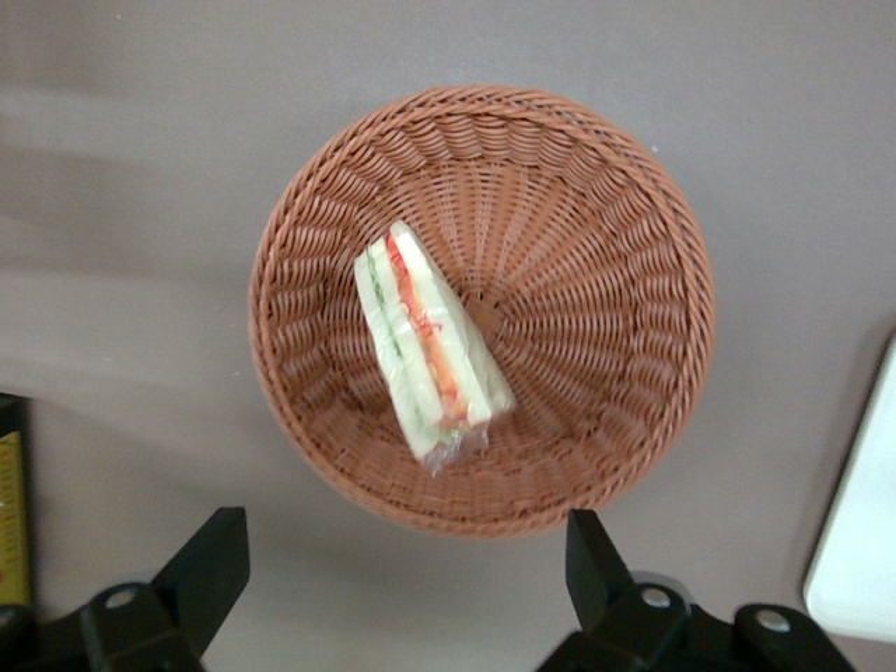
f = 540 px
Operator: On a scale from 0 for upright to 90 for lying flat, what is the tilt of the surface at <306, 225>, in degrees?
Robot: 29 deg
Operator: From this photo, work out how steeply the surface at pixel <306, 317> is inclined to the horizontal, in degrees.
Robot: 60 deg
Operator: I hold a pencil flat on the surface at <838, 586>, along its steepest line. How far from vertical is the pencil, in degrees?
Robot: 90 deg
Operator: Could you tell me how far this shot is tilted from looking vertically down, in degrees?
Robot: 15 deg
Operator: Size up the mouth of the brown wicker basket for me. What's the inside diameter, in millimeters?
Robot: 273 millimetres
